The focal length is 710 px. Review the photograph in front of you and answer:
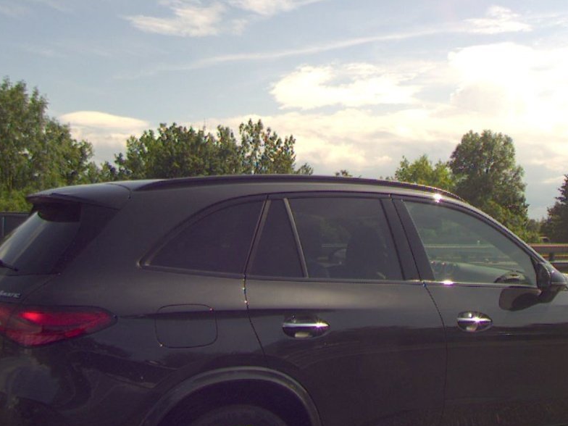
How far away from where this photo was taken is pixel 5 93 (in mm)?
36354

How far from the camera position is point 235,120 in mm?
42694

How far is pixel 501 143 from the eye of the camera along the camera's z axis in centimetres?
5199

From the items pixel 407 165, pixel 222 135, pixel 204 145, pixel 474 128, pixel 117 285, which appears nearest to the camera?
pixel 117 285

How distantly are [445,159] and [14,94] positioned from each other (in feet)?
101

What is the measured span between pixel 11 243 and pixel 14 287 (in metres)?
0.16

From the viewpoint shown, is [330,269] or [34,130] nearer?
[330,269]

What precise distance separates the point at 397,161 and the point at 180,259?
2390 inches

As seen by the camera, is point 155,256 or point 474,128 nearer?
point 155,256

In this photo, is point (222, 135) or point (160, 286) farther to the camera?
point (222, 135)

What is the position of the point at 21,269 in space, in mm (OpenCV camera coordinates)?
(-974, 203, 2614)

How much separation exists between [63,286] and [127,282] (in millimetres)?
278

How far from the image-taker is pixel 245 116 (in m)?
42.0

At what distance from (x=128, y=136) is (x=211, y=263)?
46580 millimetres

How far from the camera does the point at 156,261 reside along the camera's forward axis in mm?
2836

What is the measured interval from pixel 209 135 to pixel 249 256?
127ft

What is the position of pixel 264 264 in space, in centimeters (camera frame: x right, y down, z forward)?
(-12, 29, 417)

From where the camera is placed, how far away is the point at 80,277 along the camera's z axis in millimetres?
2783

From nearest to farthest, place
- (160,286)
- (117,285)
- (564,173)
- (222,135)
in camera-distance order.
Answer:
1. (117,285)
2. (160,286)
3. (222,135)
4. (564,173)

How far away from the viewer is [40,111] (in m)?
38.2

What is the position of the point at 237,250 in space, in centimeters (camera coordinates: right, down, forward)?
(-28, 22, 427)

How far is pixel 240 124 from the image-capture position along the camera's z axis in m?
42.8

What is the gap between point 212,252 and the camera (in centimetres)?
307
